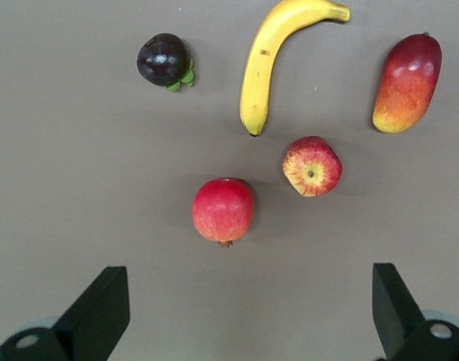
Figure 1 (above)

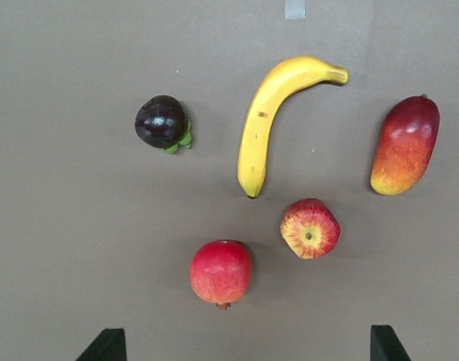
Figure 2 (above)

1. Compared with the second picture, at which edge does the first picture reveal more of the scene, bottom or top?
bottom
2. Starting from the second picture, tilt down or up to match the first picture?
down
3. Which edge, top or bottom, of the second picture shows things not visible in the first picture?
top
